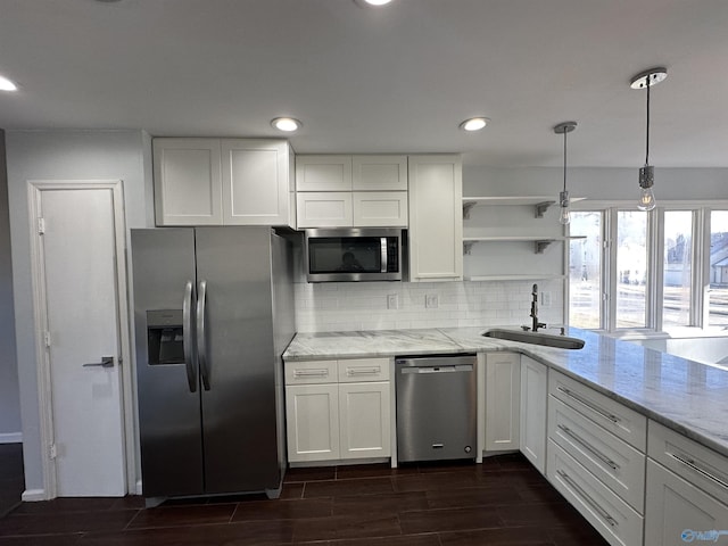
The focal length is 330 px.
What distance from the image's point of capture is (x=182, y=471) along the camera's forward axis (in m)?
2.09

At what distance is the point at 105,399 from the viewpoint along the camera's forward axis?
7.18ft

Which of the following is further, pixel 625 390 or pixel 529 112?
pixel 529 112

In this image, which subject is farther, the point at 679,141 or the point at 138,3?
the point at 679,141

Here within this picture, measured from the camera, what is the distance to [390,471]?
2.40 meters

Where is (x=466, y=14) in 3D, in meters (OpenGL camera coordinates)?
(0.36, 0.89, -1.16)

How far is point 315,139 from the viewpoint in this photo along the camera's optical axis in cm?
236

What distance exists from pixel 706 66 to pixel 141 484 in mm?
3790

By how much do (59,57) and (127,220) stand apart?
100 cm

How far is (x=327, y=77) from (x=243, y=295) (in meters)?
1.30

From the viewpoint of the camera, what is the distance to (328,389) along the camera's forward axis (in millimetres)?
2371

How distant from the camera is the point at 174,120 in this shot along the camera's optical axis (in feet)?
6.59

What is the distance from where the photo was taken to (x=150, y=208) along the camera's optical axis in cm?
224

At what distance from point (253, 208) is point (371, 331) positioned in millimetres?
1462

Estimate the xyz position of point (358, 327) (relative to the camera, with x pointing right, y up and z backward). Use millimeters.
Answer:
(-47, -493, -3055)

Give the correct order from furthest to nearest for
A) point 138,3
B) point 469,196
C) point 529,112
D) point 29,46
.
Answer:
1. point 469,196
2. point 529,112
3. point 29,46
4. point 138,3

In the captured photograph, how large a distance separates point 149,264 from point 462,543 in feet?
7.75

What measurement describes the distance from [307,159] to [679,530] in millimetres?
2837

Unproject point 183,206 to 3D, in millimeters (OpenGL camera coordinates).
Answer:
(-1243, 459, -2309)

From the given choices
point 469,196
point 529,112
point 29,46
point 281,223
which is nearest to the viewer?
point 29,46

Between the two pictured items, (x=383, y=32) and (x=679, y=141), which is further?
(x=679, y=141)

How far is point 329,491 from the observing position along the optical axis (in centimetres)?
220

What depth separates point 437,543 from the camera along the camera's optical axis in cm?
178
